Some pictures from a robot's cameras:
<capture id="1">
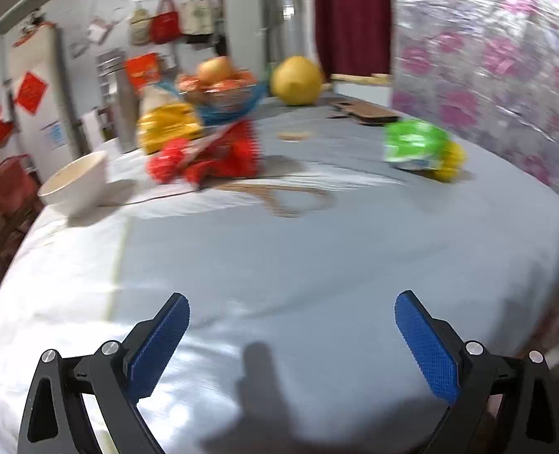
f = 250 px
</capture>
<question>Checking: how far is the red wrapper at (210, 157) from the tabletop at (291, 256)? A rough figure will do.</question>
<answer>165mm</answer>
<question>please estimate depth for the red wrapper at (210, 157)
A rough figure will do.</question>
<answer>278mm</answer>
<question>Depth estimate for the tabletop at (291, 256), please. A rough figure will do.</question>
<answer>184mm</answer>
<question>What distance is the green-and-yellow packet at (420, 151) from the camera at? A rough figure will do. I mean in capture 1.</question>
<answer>240mm</answer>
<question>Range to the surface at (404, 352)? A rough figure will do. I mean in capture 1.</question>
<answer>114mm</answer>
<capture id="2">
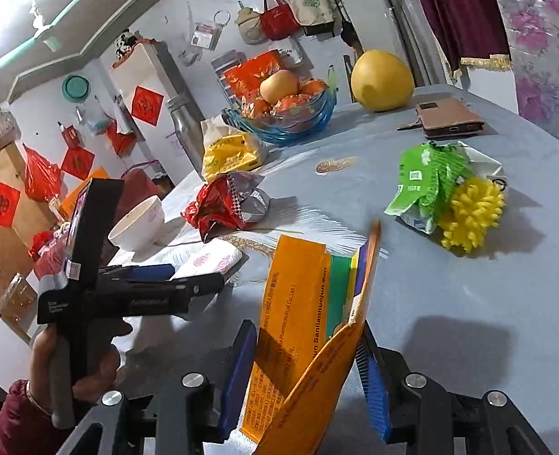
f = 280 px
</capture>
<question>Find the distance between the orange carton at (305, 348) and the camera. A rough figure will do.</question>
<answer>115mm</answer>
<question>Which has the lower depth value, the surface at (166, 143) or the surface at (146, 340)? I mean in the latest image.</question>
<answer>The surface at (146, 340)</answer>
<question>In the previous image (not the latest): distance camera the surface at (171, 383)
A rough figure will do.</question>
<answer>113mm</answer>
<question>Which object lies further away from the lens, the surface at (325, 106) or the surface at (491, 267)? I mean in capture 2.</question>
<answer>The surface at (325, 106)</answer>
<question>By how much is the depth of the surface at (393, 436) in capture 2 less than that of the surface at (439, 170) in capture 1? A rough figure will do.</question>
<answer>182mm</answer>
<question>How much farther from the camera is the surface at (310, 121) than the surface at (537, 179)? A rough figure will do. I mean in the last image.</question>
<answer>365mm</answer>
